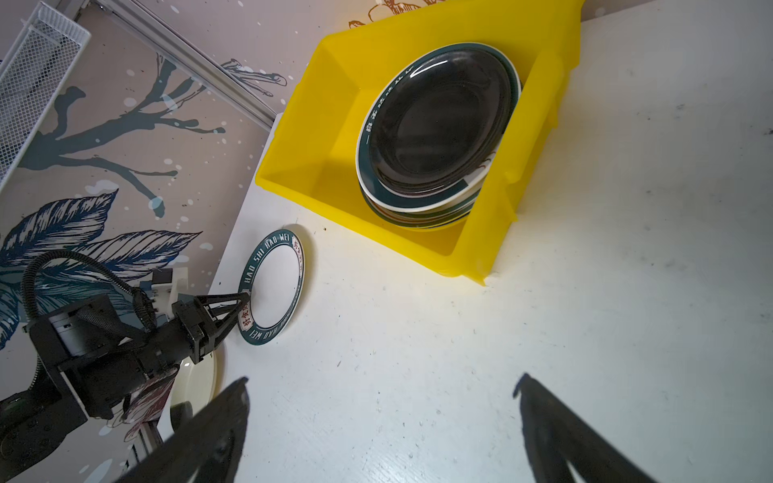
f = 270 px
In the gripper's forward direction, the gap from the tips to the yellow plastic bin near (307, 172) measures forty centimetres.
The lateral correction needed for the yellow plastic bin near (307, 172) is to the left.
